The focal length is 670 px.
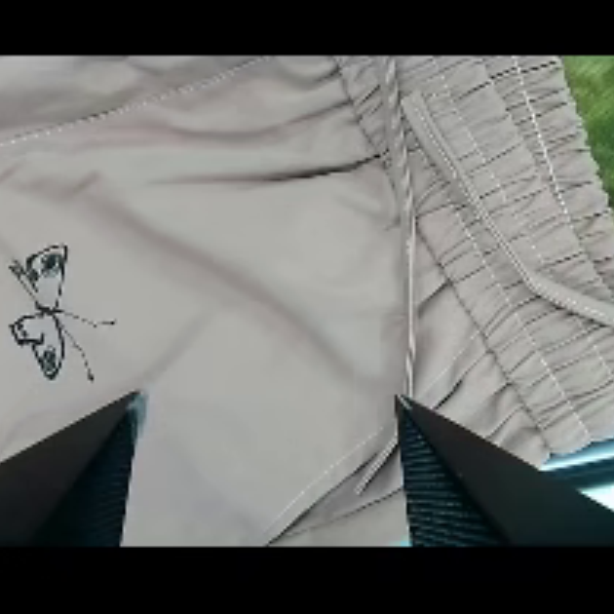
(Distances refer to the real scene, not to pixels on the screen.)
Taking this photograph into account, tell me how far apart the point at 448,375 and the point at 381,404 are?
3.4 cm

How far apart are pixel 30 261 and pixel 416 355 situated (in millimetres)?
207

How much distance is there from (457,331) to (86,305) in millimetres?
188

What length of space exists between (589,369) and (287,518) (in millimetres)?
157

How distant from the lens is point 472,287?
0.30 m

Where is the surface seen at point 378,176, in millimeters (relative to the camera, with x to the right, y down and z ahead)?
(32, -58, 306)

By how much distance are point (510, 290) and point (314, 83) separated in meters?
0.13

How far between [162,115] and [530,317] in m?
0.19

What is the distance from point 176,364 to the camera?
0.34m

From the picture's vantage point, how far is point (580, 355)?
0.29 metres

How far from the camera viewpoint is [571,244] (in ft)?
0.95

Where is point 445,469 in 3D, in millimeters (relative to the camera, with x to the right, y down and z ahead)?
(18, 21, 86)

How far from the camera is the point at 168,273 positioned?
33.4cm

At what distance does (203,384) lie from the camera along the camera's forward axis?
1.104 ft

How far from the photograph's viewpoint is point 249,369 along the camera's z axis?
330 millimetres

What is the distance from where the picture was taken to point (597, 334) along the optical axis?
291 mm

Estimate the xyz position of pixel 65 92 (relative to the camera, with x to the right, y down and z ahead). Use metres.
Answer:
(-0.119, -0.106, 0.330)

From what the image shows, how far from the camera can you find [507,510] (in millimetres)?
72
